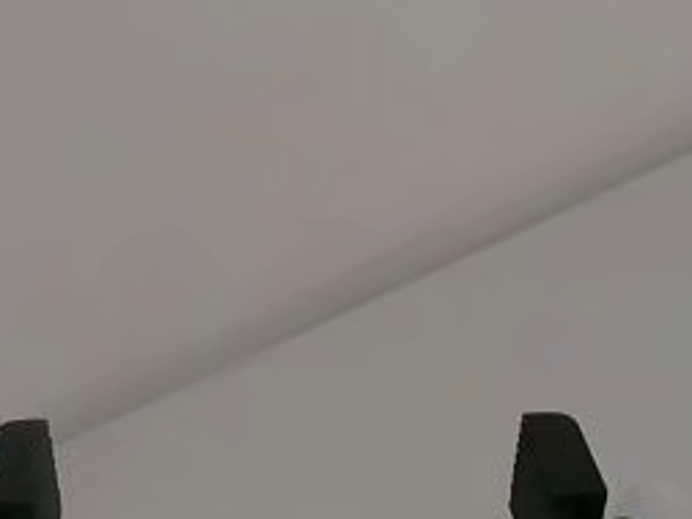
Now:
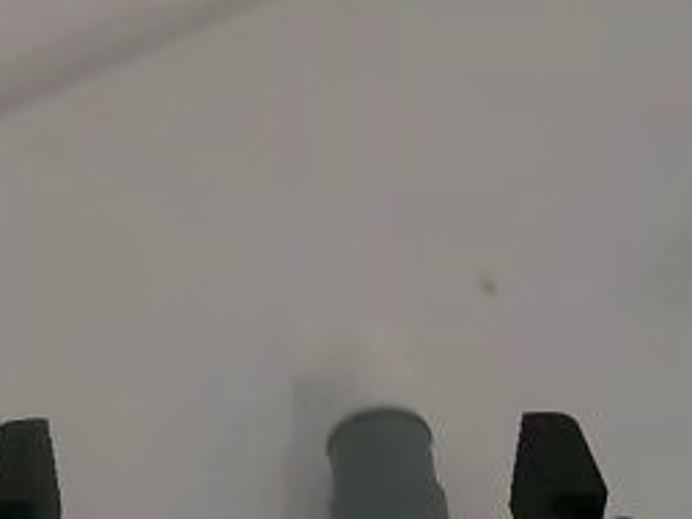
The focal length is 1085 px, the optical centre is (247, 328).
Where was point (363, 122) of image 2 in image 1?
[637, 316]
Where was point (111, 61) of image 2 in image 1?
[406, 286]
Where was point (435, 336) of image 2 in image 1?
out of view
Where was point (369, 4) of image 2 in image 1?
[638, 222]
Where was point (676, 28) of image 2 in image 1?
out of view
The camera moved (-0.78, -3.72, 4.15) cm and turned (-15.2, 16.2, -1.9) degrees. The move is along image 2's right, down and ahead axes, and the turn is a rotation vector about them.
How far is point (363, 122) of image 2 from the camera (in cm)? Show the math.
Same point in image 1: (637, 316)
Lens distortion: small
With the camera's turn undone = (637, 316) rotated by (15.2, -16.2, 1.9) degrees = (326, 36)
Disparity in y = 36 - 122 = -86 px
Pixels from centre = 36 - 328 = -292 px
Depth = (focal length * move down - pixels from centre * move ahead) / disparity = (1085 * (-3.72) - (-292) * 4.15) / (-86) = (-4036.2 - (-1211.8)) / (-86) = -2824.4 / (-86) = 32.8 cm
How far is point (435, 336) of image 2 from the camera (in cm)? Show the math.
Same point in image 1: out of view, so can't triangulate
Estimated depth ~ 27.5 cm
